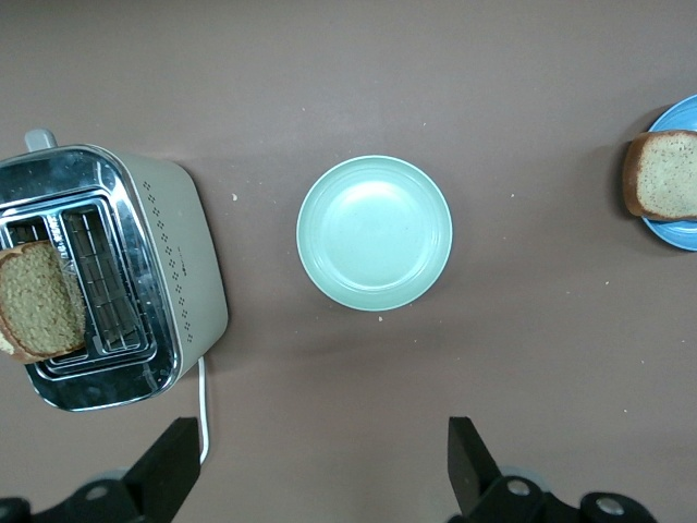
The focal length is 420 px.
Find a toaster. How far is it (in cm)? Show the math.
Pixel: (122, 217)
Edges: (87, 144), (139, 400)
Apparent size = sqrt((139 - 87)^2 + (400 - 144)^2) = 261 px
Actual size ≈ 24.1 cm
Distance from the camera = focal length * actual size / apparent size = 420 * 24.1 / 261 = 38.8 cm
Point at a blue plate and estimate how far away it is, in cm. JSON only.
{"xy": [681, 117], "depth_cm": 52.1}
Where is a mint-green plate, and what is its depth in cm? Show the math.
Pixel: (374, 220)
Edges: (296, 233), (451, 233)
Apparent size = 451 - 296 = 155 px
Actual size ≈ 19.7 cm
Distance from the camera = focal length * actual size / apparent size = 420 * 19.7 / 155 = 53.4 cm
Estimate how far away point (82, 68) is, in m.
0.530
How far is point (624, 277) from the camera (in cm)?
56.6
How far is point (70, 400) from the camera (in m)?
0.405
